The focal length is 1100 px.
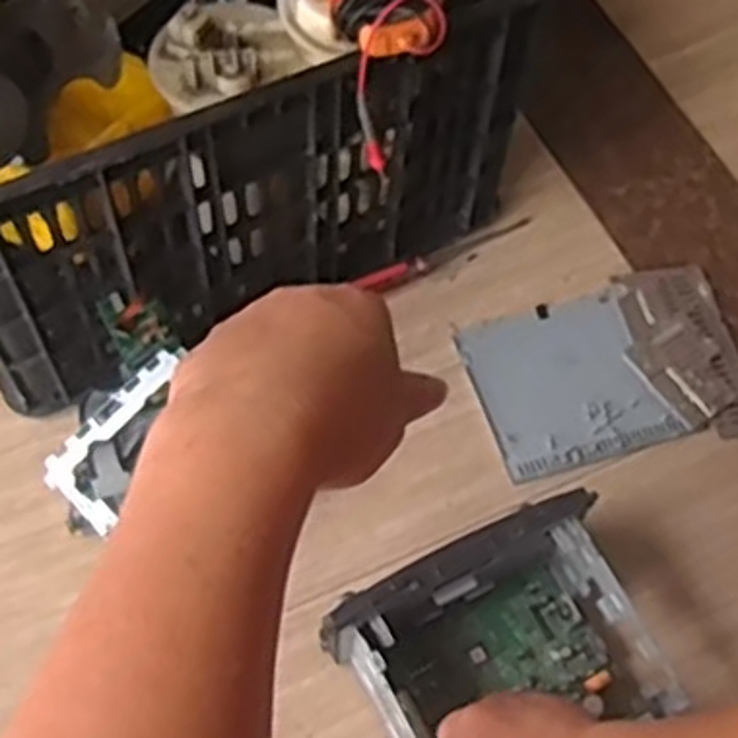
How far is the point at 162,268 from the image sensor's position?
0.868 metres

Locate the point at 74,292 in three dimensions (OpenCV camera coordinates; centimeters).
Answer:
(-22.6, -5.9, 84.7)

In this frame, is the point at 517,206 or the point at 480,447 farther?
the point at 517,206

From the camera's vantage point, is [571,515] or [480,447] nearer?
[571,515]

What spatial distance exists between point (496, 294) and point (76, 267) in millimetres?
385

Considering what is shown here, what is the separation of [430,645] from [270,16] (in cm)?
49.2

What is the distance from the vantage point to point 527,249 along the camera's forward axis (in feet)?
3.432

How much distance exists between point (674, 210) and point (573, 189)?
99 mm

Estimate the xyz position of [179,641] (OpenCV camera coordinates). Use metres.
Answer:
(-0.051, 0.073, 0.293)

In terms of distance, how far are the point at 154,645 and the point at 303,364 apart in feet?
0.349

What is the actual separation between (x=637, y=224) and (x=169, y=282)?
1.498 feet

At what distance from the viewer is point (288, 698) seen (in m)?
0.826

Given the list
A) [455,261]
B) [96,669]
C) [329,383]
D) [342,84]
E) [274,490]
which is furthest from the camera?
[455,261]

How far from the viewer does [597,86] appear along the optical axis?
1.157 m

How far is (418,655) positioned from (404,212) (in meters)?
0.393

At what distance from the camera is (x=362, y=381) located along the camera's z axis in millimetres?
381

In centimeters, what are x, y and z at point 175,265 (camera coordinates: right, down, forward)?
(-15.3, -8.2, 87.4)

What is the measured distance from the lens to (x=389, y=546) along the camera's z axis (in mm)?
893

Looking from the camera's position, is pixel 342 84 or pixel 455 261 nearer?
pixel 342 84

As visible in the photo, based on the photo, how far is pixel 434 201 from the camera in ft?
3.249

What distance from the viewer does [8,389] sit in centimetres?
92.3

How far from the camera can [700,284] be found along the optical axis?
1.024 metres

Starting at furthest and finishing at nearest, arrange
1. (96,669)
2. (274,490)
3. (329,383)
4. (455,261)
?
(455,261) > (329,383) > (274,490) > (96,669)
